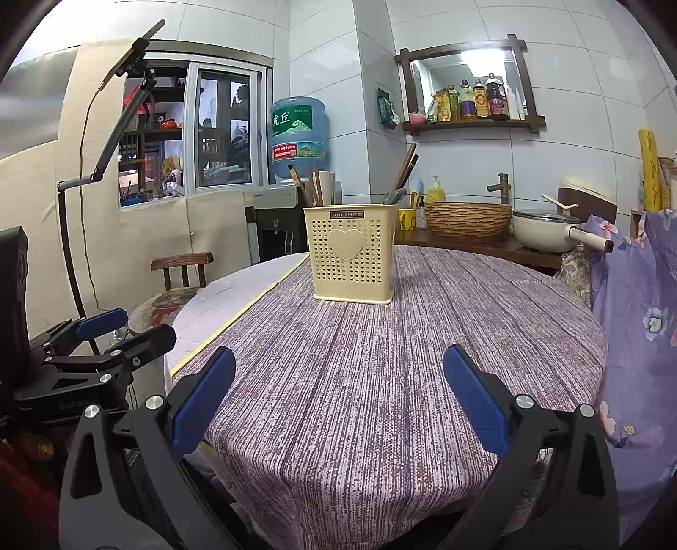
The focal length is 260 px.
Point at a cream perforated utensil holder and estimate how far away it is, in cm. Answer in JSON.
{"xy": [353, 254], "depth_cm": 40.0}
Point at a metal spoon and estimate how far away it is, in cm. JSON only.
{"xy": [394, 197], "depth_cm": 39.4}
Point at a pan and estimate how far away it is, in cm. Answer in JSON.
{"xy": [546, 231], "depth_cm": 62.6}
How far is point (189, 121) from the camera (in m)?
0.882
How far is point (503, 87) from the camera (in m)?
0.805
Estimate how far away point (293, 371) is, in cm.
25.5
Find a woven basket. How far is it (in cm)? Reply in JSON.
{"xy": [468, 220], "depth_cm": 84.0}
